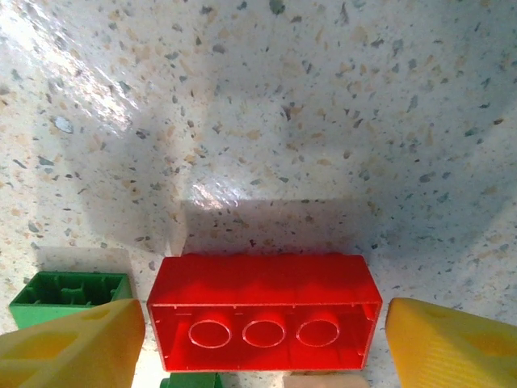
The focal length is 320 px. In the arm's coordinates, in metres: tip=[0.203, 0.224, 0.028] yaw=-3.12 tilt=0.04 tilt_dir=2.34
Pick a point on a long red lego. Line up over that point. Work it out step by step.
Long red lego: pixel (266, 284)
Spot straight below the gripper: (264, 314)
Offset right in the image ~ 0.000 m
Offset up in the image ~ 0.009 m
Image right, in the arm's axes = (cos(yaw), sin(yaw)) = (cos(-3.12), sin(-3.12)) = (-1.000, -0.022)
Image up, in the arm's axes = (-sin(yaw), cos(yaw)) = (0.022, -1.000)
Move = offset right * image right + offset up * image up = 0.000 * (-1.000, -0.022) + 0.009 * (0.022, -1.000) = (0.000, -0.009) m
Target = tip + move = (0.203, 0.224) + (0.000, -0.009) = (0.203, 0.215) m
Distance to move = sqrt(0.000**2 + (-0.009)**2) = 0.009 m
Lined up to begin with (within 0.02 m)? 0.009 < 0.02, so yes
